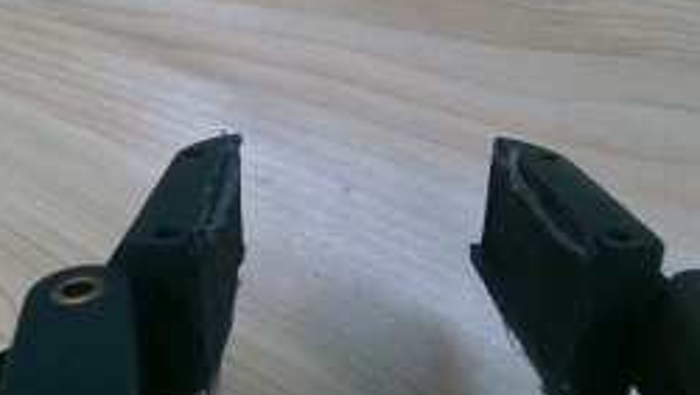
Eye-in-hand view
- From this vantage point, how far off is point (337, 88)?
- Approximately 15.8 cm
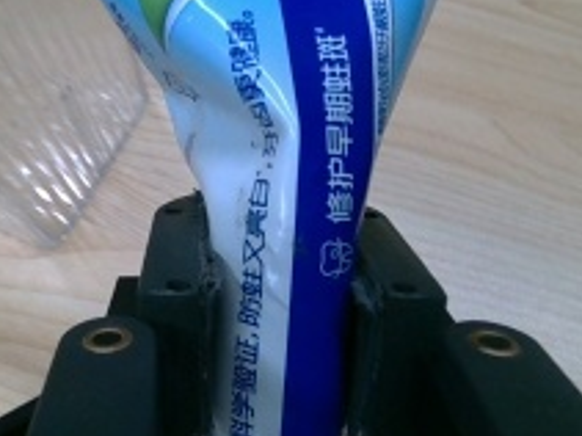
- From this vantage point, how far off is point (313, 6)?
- Approximately 7.4 cm
